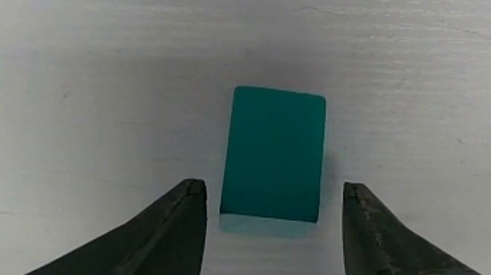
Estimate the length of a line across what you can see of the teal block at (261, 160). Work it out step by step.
Actual size ~ 2.4 cm
Edge pixels: (227, 157), (321, 167)
Size in pixels = sqrt((321 - 227)**2 + (167 - 157)**2) = 95 px
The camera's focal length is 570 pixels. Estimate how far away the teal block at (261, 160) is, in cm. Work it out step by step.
Depth = focal length * actual size / size in pixels = 570 * 2.4 / 95 = 14.4 cm
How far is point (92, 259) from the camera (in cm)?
9.0
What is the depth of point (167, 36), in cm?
14.6
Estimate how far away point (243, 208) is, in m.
0.14
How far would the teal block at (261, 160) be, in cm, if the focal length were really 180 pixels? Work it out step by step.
Depth = focal length * actual size / size in pixels = 180 * 2.4 / 95 = 4.5 cm
